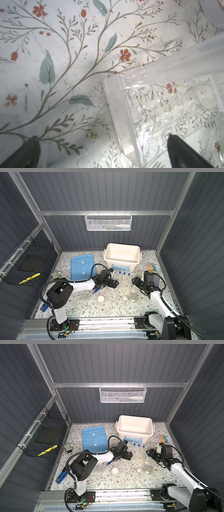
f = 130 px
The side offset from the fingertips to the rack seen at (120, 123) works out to 20 mm right.
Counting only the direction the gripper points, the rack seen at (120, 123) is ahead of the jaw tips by 42 mm.
